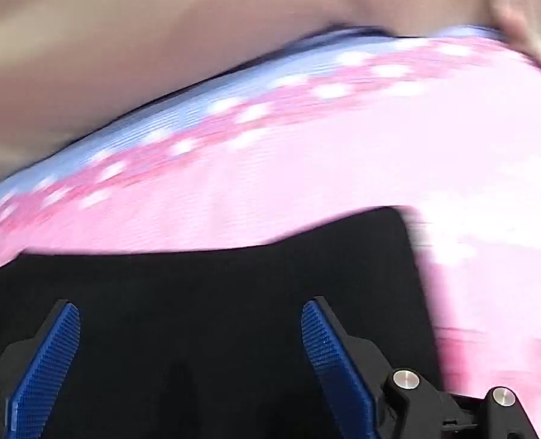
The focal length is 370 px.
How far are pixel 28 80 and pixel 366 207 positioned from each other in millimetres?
470

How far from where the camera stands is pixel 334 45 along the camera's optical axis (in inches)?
20.76

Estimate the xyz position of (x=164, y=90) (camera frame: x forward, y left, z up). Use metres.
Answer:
(0.528, 0.157, 0.199)

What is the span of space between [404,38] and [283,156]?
1.042 feet

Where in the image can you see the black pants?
(219, 336)

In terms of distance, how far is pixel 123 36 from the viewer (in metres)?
0.411

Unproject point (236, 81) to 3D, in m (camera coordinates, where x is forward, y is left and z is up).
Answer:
(0.533, 0.045, 0.209)

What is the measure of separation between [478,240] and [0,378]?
0.258m

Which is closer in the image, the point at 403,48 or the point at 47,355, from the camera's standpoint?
the point at 47,355

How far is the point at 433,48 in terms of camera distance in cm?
45.2

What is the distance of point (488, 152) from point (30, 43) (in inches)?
21.36

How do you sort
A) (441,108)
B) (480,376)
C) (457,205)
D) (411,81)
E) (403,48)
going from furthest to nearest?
1. (403,48)
2. (411,81)
3. (441,108)
4. (457,205)
5. (480,376)

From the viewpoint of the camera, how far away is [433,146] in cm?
31.0

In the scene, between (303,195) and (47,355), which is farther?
(303,195)

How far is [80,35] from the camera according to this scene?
38.9cm

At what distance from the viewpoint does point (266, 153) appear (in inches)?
14.77

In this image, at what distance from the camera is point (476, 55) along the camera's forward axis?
409mm

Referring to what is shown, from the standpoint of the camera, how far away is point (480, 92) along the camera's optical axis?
352 millimetres
